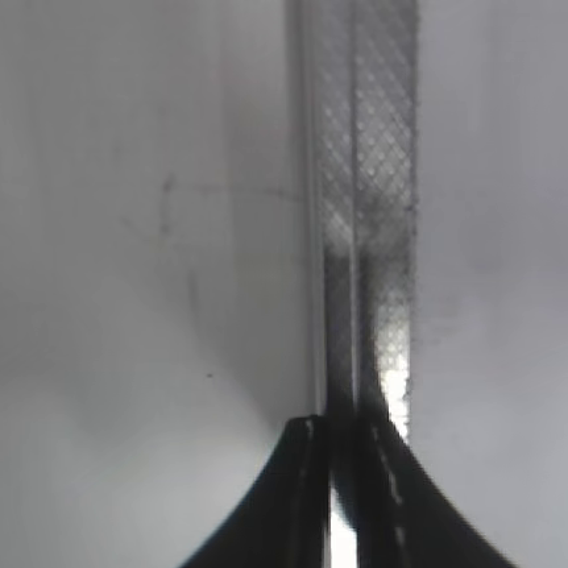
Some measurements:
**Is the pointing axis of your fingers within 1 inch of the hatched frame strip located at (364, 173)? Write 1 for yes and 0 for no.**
0

